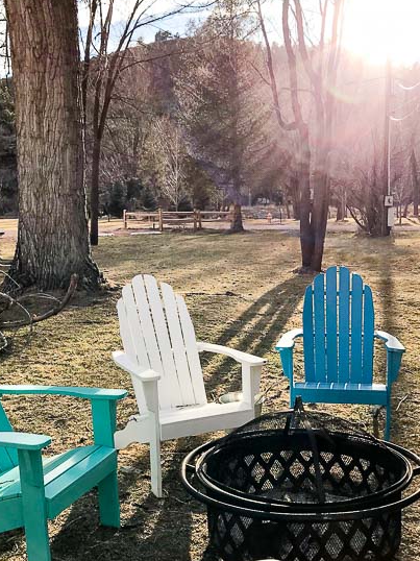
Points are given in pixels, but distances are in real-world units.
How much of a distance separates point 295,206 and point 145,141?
419 inches

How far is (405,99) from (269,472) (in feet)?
82.6

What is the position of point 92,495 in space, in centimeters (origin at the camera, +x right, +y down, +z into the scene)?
(-60, 110, 337)

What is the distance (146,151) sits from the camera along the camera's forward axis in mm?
36892

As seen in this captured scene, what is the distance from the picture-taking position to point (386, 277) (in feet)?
36.8

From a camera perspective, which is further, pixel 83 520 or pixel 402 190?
pixel 402 190

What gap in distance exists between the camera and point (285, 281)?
36.1 feet

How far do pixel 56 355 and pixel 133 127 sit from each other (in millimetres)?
32833

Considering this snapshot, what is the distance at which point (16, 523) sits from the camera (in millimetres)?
2432

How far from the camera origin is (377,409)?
4.34 m

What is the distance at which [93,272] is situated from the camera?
361 inches

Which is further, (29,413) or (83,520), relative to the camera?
(29,413)

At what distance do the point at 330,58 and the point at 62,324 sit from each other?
6.92m

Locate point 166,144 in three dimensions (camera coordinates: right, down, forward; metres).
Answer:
(-2.11, -6.51, 32.72)

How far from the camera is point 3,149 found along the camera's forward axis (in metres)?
46.3

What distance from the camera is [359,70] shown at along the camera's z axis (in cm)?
2014

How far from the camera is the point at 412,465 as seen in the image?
2.41 meters

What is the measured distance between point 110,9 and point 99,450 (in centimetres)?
1675

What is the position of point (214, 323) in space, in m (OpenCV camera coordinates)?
(0.05, 0.48, 7.44)

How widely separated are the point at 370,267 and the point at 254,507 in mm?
11057

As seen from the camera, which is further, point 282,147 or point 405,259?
point 282,147

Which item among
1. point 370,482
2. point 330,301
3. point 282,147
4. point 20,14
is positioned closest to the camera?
point 370,482

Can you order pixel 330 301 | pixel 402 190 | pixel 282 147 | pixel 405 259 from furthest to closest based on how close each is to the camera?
pixel 402 190, pixel 282 147, pixel 405 259, pixel 330 301
